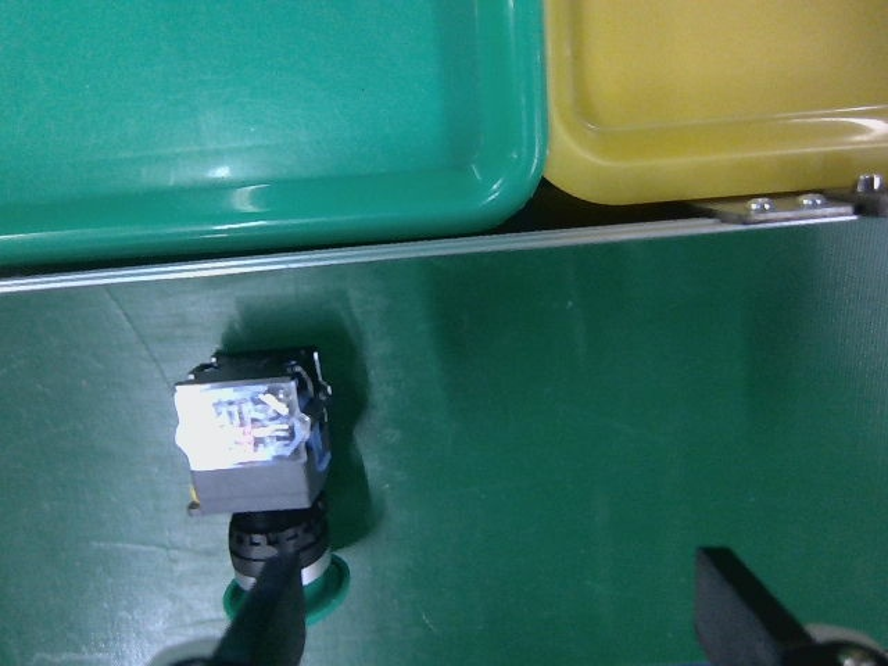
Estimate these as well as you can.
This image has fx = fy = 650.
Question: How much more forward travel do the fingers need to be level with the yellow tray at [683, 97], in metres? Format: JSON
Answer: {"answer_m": 0.087}

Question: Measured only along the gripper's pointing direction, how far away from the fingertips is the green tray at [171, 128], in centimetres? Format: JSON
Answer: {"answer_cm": 9.1}

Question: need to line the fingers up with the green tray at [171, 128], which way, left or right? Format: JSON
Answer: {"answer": "left"}

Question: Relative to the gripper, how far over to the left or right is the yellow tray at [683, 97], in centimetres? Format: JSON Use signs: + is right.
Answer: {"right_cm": 7.3}

